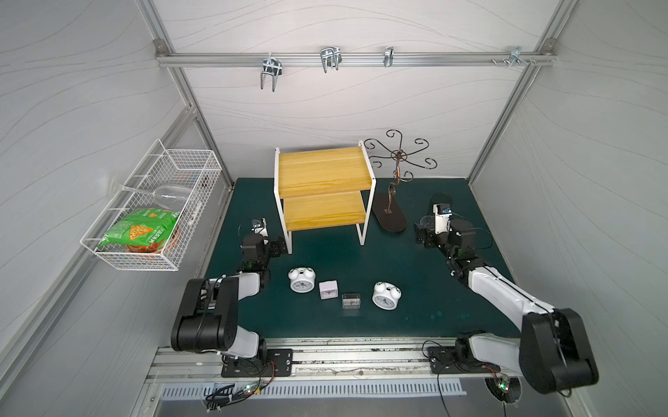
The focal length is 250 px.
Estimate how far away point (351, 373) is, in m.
0.734
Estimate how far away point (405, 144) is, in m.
0.911
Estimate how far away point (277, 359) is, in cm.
74.7
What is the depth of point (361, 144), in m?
0.858
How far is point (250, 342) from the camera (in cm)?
62.1
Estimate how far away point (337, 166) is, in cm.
81.9
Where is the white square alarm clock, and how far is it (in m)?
(329, 289), 0.842 m
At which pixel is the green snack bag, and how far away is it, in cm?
(141, 226), 55.5 cm
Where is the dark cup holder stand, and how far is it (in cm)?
(392, 212), 109.6 cm
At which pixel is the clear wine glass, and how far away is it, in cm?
(173, 197), 65.9 cm
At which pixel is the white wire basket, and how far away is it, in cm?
(154, 215), 59.0 cm
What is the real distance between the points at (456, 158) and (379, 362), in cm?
91.0
